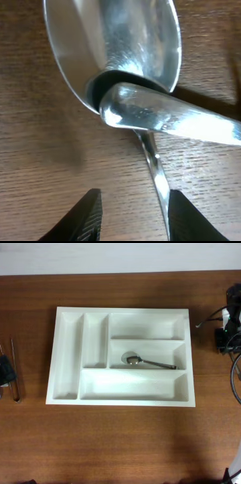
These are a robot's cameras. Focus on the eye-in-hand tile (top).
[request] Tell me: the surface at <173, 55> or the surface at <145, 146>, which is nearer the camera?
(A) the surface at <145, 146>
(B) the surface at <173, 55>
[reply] (B) the surface at <173, 55>
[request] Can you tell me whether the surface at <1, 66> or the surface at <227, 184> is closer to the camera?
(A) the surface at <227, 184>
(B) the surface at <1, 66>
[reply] (B) the surface at <1, 66>
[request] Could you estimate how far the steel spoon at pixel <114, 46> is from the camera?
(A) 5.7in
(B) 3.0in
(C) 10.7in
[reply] (B) 3.0in
